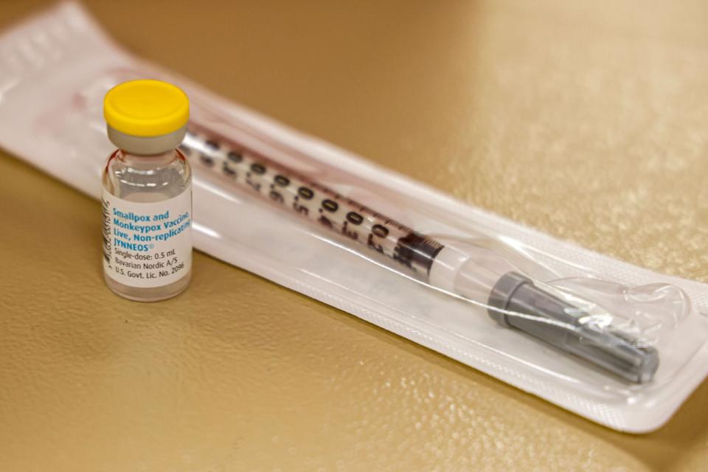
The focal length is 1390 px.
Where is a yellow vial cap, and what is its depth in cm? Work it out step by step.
Pixel: (146, 108)
Endpoints: (103, 107), (189, 108)
Size in the image = sqrt((189 - 103)**2 + (108 - 107)**2) = 86 px
True size ~ 1.4 cm
Depth = focal length * true size / size in the image = 1390 * 1.4 / 86 = 22.6 cm
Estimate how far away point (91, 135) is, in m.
0.280
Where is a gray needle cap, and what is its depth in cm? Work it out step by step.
Pixel: (567, 328)
Endpoints: (492, 288), (654, 372)
Size in the image = sqrt((654 - 492)**2 + (372 - 288)**2) = 182 px
True size ~ 3.2 cm
Depth = focal length * true size / size in the image = 1390 * 3.2 / 182 = 24.4 cm
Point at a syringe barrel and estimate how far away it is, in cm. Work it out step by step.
Pixel: (313, 200)
Endpoints: (186, 138), (432, 259)
Size in the image = sqrt((432 - 186)**2 + (259 - 138)**2) = 274 px
True size ~ 5.3 cm
Depth = focal length * true size / size in the image = 1390 * 5.3 / 274 = 26.9 cm
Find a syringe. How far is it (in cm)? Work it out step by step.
Pixel: (427, 257)
Endpoints: (187, 135), (656, 371)
Size in the image = sqrt((656 - 187)**2 + (371 - 135)**2) = 525 px
True size ~ 9.6 cm
Depth = focal length * true size / size in the image = 1390 * 9.6 / 525 = 25.4 cm
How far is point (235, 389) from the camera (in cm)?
24.0
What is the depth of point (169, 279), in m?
0.250
